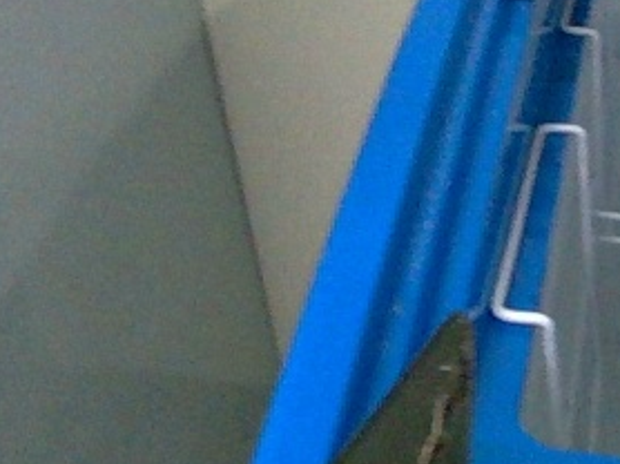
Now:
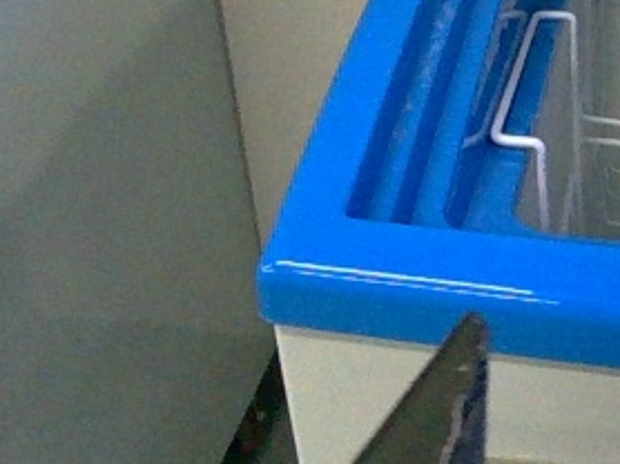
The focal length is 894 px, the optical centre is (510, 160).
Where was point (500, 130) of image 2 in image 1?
[503, 302]
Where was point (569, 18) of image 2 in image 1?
[577, 132]
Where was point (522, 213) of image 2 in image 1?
[529, 412]
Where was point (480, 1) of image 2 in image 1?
[476, 148]
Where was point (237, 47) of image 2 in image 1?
[234, 103]
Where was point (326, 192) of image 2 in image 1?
[300, 454]
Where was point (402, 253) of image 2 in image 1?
out of view
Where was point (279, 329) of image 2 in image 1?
out of view
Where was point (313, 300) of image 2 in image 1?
out of view
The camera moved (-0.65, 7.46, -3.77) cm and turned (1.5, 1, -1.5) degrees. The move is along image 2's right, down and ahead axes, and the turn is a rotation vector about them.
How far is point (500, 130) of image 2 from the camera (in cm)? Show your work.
In image 1: (503, 302)
Lens distortion: small
Corrected for the turn = (503, 302) rotated by (-1.5, -1, 1.5) degrees = (483, 326)
Parallax in y = 326 - 130 = 196 px
Pixels from centre = 326 - 160 = 166 px
Depth = (focal length × move down - pixels from centre × move ahead) / parallax = (894 × 7.46 - 166 × (-3.77)) / 196 = (6669.24 - (-625.82)) / 196 = 7295.06 / 196 = 37.2 cm
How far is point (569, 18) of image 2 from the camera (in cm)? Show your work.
In image 1: (577, 132)
Lens distortion: small
Corrected for the turn = (577, 132) rotated by (-1.5, -1, 1.5) degrees = (562, 157)
Parallax in y = 157 - 18 = 139 px
Pixels from centre = 157 - 160 = -3 px
Depth = (focal length × move down - pixels from centre × move ahead) / parallax = (894 × 7.46 - (-3) × (-3.77)) / 139 = (6669.24 - 11.31) / 139 = 6657.93 / 139 = 47.9 cm
